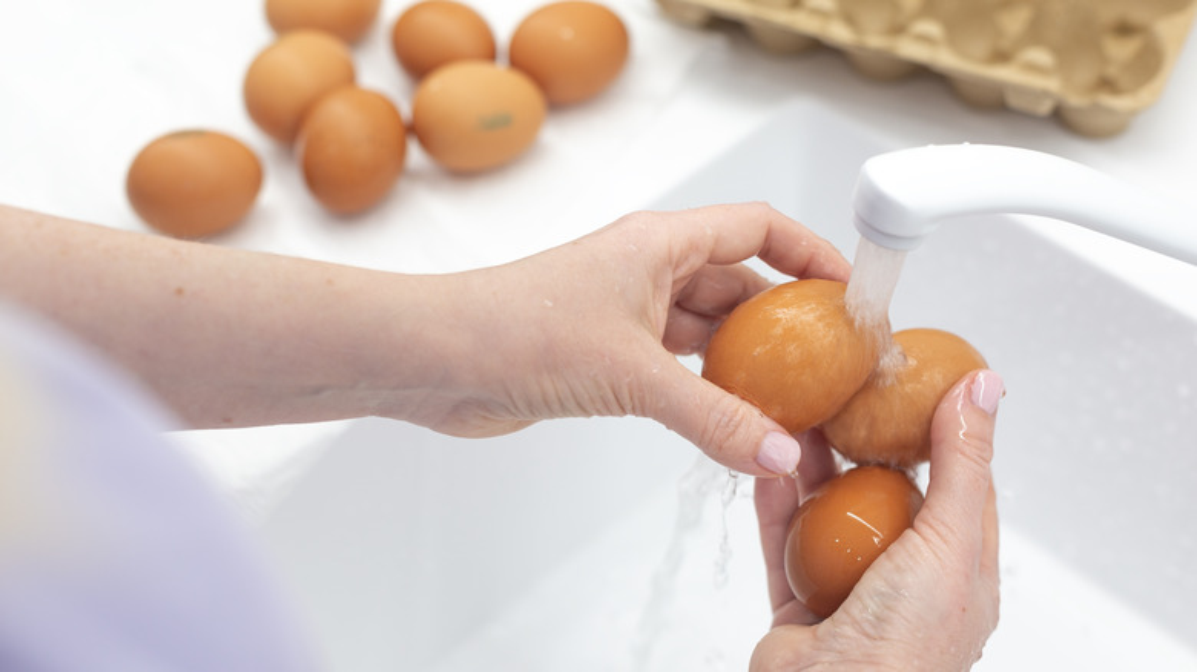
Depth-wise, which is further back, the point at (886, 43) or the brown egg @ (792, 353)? The point at (886, 43).
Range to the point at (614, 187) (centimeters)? Roughly 74.3 centimeters.
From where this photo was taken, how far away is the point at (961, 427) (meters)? Roughly 0.559 meters.
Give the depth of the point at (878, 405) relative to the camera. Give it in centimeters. Roughly 58.0 centimeters.
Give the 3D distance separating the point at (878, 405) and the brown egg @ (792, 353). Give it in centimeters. Roughly 4.4 centimeters.
